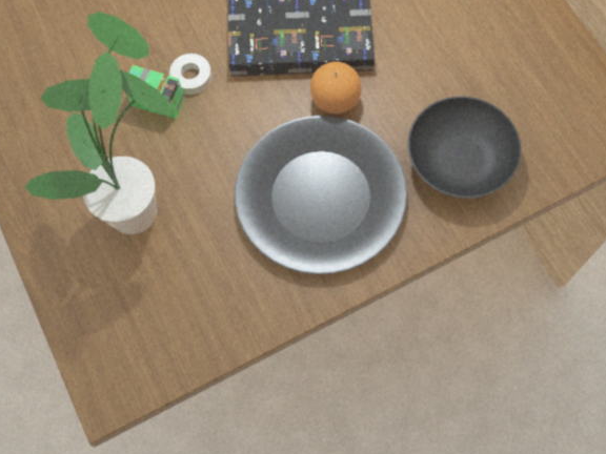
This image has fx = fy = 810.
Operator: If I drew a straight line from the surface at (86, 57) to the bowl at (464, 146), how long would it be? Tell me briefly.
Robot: Looks like 0.65 meters.
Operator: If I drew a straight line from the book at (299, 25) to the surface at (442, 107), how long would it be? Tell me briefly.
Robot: Looks like 0.28 meters.
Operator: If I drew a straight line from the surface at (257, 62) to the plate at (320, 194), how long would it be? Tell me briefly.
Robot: Looks like 0.25 meters.
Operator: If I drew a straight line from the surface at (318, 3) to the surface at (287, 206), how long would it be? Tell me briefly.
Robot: Looks like 0.36 meters.
